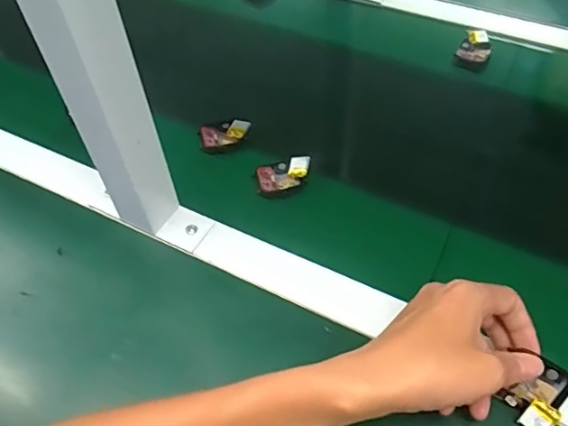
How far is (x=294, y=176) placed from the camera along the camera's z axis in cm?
49.0

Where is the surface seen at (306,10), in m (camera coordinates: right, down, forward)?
(0.030, -0.279, 0.708)

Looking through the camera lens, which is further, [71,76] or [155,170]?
[155,170]

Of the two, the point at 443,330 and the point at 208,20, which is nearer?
the point at 443,330

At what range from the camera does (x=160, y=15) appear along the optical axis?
0.506 metres

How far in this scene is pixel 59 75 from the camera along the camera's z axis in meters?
0.337

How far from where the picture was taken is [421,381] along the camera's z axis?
0.288 meters

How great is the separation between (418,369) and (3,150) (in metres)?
1.071

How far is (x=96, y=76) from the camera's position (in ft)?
1.088

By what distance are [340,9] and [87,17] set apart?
47.4cm

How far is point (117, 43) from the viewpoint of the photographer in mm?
336

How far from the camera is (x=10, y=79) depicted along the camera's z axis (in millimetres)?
854

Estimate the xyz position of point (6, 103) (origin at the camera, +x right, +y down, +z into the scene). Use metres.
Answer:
(-0.471, -0.186, 0.872)

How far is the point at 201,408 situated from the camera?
0.286 metres

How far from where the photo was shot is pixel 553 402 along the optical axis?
348 millimetres

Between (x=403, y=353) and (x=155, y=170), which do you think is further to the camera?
(x=155, y=170)

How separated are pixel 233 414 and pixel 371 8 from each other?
58.8 centimetres

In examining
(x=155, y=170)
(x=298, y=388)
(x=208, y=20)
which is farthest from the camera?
(x=208, y=20)

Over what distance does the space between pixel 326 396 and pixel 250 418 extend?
0.044 m

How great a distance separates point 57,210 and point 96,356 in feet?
0.466

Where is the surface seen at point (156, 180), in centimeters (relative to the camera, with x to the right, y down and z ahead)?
(-10.8, -2.7, 43.5)

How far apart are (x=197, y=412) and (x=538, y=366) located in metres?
0.221

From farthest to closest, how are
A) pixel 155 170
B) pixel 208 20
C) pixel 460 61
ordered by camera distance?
1. pixel 460 61
2. pixel 208 20
3. pixel 155 170
